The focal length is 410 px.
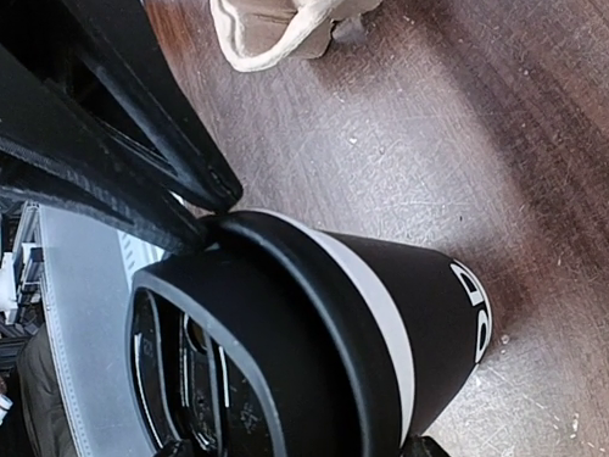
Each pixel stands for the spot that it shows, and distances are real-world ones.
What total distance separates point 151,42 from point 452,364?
0.119 meters

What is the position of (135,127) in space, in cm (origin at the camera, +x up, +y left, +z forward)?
(2.7, 4.5, 10.3)

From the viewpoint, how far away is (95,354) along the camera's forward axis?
0.470m

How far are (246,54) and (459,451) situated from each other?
0.224 metres

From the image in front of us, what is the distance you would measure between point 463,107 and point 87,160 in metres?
0.153

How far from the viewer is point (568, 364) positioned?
0.446 feet

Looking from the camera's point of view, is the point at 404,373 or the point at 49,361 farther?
the point at 49,361

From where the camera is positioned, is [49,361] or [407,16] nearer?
[407,16]

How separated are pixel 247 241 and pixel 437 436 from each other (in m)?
0.148

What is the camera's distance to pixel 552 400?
139 millimetres

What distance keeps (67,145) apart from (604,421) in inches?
7.75

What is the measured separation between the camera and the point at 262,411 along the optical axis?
0.074m

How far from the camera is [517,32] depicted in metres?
0.149

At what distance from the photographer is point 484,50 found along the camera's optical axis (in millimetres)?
160

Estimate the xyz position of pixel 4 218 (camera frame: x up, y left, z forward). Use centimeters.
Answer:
(7.9, 196.3, 221.3)

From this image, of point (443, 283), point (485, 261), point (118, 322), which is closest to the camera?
point (443, 283)

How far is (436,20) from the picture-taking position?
17.5 centimetres

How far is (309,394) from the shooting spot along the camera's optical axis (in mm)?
72

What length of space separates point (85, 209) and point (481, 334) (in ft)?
0.468

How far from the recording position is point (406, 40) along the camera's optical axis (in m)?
0.187

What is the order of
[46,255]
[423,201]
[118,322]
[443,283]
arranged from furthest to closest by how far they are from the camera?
[46,255]
[118,322]
[423,201]
[443,283]

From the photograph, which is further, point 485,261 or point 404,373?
point 485,261

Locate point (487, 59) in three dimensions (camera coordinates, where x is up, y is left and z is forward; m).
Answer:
(0.075, -0.081, 0.160)
